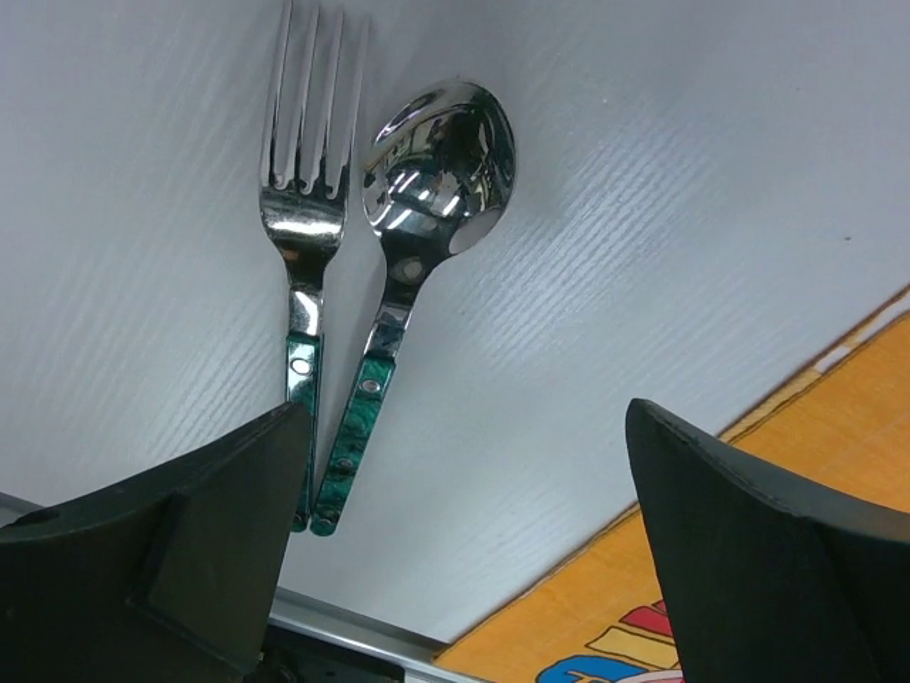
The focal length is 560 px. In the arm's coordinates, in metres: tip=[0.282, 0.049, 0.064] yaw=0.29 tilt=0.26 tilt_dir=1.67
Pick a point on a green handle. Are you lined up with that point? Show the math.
Green handle: at (374, 373)
Going straight down, the gripper lands at: (459, 308)
Offset right in the picture: about -0.031 m
Offset up in the picture: about -0.019 m
Picture right, in the arm's axes = (cos(yaw), sin(yaw)) = (cos(0.29), sin(0.29)) = (0.958, 0.286)
Picture up, in the arm's axes = (-sin(yaw), cos(yaw)) = (-0.286, 0.958)
Move = offset right * picture right + offset up * picture up = -0.031 * (0.958, 0.286) + (-0.019) * (-0.286, 0.958) = (-0.024, -0.027) m
Target = tip + move = (0.282, 0.049) + (-0.024, -0.027) = (0.258, 0.022) m
Length of the move = sqrt((-0.024)^2 + (-0.027)^2) = 0.036 m
Lined up (within 0.02 m)? 0.036 >= 0.02, so no
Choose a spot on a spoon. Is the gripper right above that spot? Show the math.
Spoon: at (441, 162)
Going straight down, the gripper lands at: (459, 308)
Offset right in the picture: about -0.004 m
Offset up in the picture: about 0.056 m
Picture right, in the arm's axes = (cos(yaw), sin(yaw)) = (cos(0.29), sin(0.29)) = (0.958, 0.286)
Picture up, in the arm's axes = (-sin(yaw), cos(yaw)) = (-0.286, 0.958)
Move = offset right * picture right + offset up * picture up = -0.004 * (0.958, 0.286) + 0.056 * (-0.286, 0.958) = (-0.020, 0.053) m
Target = tip + move = (0.282, 0.049) + (-0.020, 0.053) = (0.262, 0.102) m
Length of the move = sqrt((-0.020)^2 + 0.053^2) = 0.057 m
Lined up (within 0.02 m)? 0.057 >= 0.02, so no
